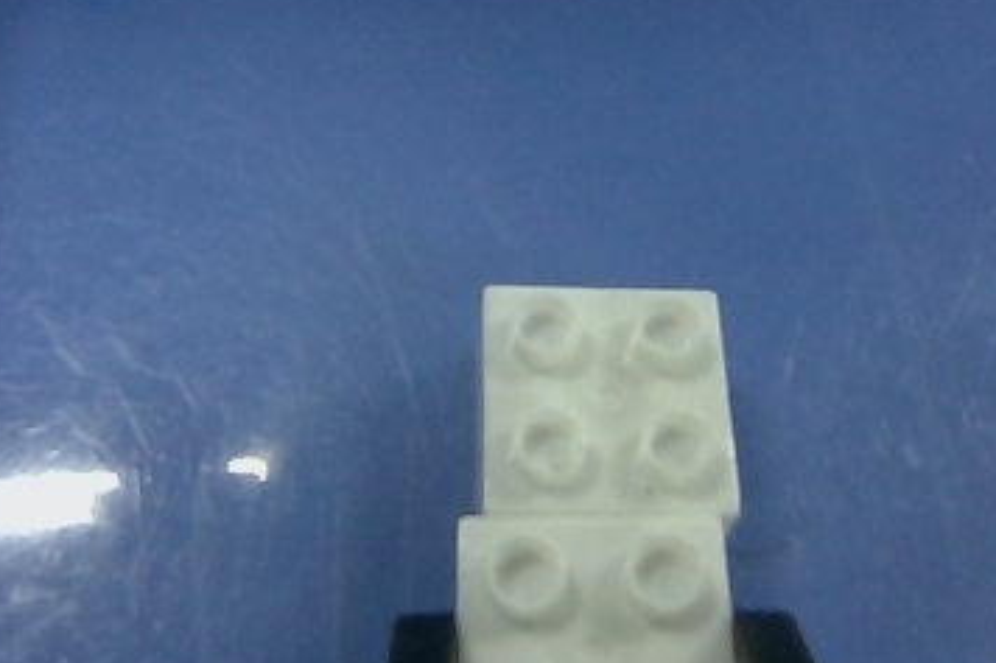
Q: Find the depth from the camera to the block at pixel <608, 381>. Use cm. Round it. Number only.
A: 17
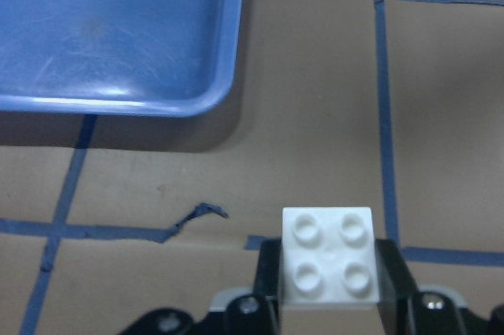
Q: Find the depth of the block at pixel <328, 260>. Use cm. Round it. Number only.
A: 15
